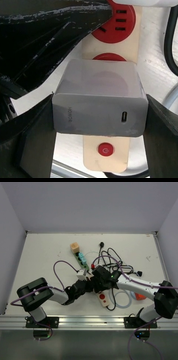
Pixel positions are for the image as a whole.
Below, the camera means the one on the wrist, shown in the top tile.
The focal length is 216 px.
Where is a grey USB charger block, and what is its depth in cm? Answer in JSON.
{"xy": [100, 94], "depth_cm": 12.1}
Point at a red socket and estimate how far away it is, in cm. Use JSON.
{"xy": [120, 23], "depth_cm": 15.7}
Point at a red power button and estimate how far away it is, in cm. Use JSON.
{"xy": [104, 148], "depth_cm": 20.0}
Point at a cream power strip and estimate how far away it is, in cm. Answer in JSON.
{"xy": [111, 162], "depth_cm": 20.8}
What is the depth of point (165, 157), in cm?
9.1
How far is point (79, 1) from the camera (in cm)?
12.7
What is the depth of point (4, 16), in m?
0.09
